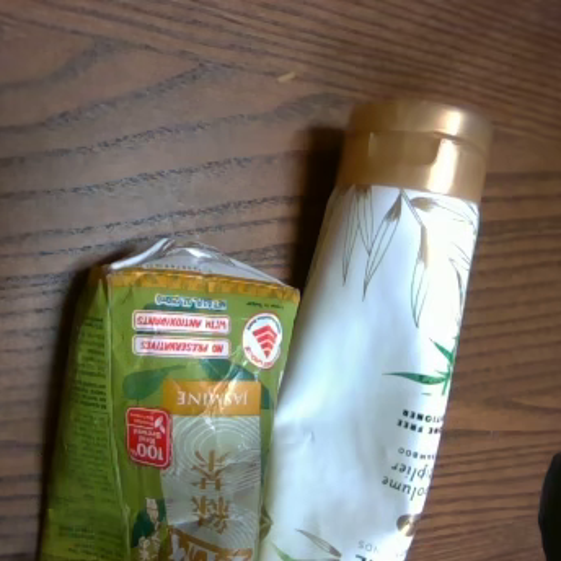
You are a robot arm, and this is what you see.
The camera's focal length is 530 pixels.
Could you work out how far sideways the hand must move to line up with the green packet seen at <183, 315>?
1.7 cm left
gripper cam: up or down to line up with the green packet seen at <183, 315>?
up
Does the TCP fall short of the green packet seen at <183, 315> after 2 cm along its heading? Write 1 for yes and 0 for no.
1
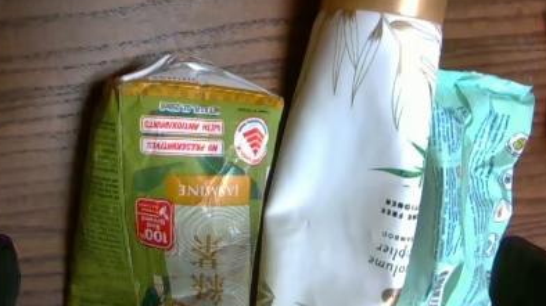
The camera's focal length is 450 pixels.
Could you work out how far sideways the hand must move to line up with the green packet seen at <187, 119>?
1.7 cm left
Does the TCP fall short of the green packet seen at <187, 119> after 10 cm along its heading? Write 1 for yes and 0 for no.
0
